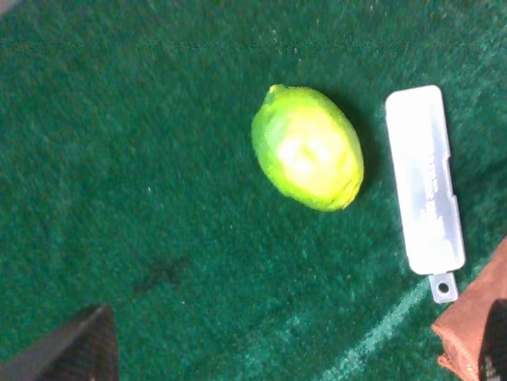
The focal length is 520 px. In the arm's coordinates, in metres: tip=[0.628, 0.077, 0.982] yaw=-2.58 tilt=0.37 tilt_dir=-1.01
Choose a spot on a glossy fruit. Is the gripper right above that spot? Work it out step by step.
Glossy fruit: pixel (305, 140)
Where the gripper would land: (285, 239)
Error right in the picture ≈ 0.012 m
Error up in the picture ≈ 0.064 m
Picture right, in the arm's axes = (cos(yaw), sin(yaw)) = (cos(-2.58), sin(-2.58)) = (-0.846, -0.533)
Picture up, in the arm's axes = (-sin(yaw), cos(yaw)) = (0.533, -0.846)
Move = error right * picture right + error up * picture up = 0.012 * (-0.846, -0.533) + 0.064 * (0.533, -0.846) = (0.024, -0.061) m
Target = tip + move = (0.628, 0.077) + (0.024, -0.061) = (0.652, 0.016) m
Length of the move = sqrt(0.024^2 + (-0.061)^2) = 0.066 m
Lined up (within 0.02 m)? 0.066 >= 0.02, so no
